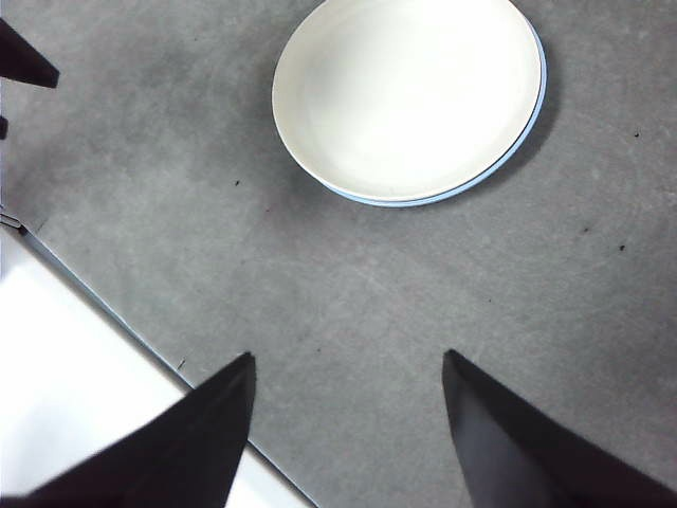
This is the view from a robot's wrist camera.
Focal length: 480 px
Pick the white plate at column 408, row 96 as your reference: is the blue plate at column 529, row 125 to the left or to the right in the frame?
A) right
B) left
A) right
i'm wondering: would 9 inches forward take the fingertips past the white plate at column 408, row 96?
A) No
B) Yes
A) No
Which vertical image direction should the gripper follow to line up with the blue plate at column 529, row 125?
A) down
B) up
B) up
